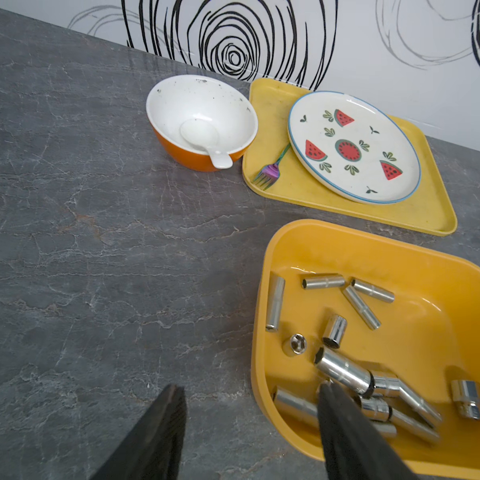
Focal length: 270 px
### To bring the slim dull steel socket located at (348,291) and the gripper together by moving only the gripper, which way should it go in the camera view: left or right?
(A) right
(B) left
A

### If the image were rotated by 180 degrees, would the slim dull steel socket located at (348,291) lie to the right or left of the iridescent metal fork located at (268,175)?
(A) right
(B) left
B

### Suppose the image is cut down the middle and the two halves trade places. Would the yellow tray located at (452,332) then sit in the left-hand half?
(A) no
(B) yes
B

